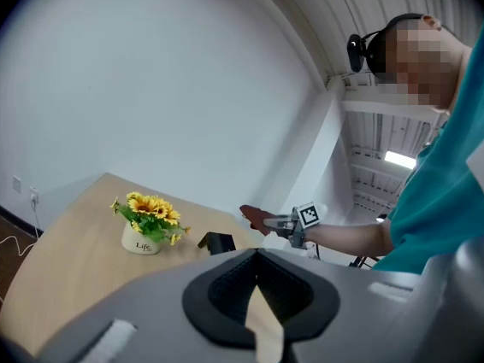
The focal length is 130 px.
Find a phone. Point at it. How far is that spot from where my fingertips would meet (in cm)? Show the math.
Where the fingertips would meet: at (259, 247), depth ≈ 11.0 cm
Phone: at (216, 243), depth ≈ 44.4 cm
Forward = object depth - fingertip depth = 44.4 - 11.0 = 33.4 cm
Right of the fingertips ≈ -13.1 cm
Down from the fingertips ≈ 15.3 cm
Distance = √(forward² + right² + down²) = √(33.4² + (-13.1)² + 15.3²) = 39.0 cm
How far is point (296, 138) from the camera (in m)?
1.324
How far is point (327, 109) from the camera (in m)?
1.171
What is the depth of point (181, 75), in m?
0.576
